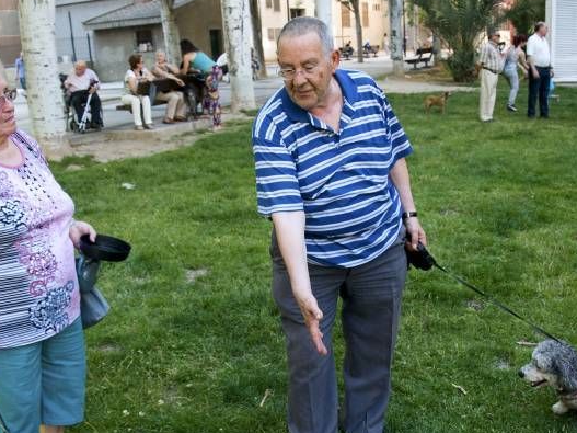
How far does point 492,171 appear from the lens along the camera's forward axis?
324 inches

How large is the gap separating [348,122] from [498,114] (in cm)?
1172

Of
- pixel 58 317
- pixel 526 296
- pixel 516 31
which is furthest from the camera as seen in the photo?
pixel 516 31

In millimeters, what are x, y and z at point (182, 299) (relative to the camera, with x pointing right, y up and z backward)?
(-757, -593, -4769)

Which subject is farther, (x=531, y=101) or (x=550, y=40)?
(x=550, y=40)

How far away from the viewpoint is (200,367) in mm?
3859

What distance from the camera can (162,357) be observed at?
396 cm

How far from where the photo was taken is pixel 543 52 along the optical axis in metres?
12.2

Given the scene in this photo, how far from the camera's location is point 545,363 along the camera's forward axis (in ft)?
9.98

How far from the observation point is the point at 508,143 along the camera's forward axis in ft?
33.4

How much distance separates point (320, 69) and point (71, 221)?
114 centimetres

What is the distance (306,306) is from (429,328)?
2038 mm

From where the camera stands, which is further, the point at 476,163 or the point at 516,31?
the point at 516,31

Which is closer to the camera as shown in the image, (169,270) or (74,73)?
(169,270)

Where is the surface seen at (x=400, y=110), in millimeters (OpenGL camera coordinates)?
(2412, 2291, -14654)

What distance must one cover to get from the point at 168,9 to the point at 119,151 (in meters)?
14.8

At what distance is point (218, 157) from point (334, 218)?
7588mm

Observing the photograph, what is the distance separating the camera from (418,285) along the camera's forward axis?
4.77 meters

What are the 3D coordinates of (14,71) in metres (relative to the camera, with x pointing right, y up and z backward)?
(-14.16, 7.47, -34.96)

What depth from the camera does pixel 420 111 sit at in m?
14.3

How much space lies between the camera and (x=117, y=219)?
6866mm

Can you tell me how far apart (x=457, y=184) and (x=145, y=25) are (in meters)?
31.0

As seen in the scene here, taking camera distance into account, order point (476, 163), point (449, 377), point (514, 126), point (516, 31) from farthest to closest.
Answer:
point (516, 31) → point (514, 126) → point (476, 163) → point (449, 377)
